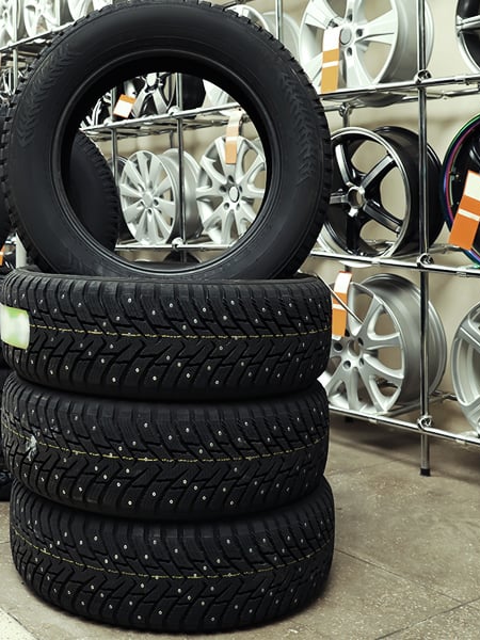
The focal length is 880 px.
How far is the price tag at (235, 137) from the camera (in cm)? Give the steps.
Endpoints: (235, 110), (231, 165)
Actual size ≈ 24.1 cm
Size in pixels = √((235 - 231)² + (165 - 110)²) = 55 px
Distance = focal length × actual size / size in pixels = 880 × 24.1 / 55 = 385.6 cm
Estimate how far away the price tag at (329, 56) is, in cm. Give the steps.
Endpoints: (333, 26), (329, 93)
Actual size ≈ 28.1 cm
Size in pixels = √((333 - 329)² + (93 - 26)²) = 67 px
Distance = focal length × actual size / size in pixels = 880 × 28.1 / 67 = 369.1 cm
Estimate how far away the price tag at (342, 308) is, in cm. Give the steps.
Endpoints: (344, 269), (337, 339)
Actual size ≈ 28.6 cm
Size in pixels = √((344 - 337)² + (339 - 269)²) = 70 px
Distance = focal length × actual size / size in pixels = 880 × 28.6 / 70 = 359.5 cm
